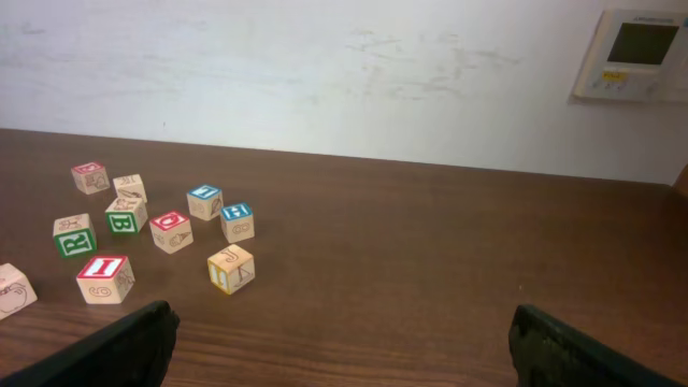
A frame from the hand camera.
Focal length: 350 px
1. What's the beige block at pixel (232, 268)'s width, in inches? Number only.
1.8
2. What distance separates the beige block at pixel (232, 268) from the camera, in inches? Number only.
12.4
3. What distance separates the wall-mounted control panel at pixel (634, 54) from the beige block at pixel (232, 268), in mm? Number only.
629
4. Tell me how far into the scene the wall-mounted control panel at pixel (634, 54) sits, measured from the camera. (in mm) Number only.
511
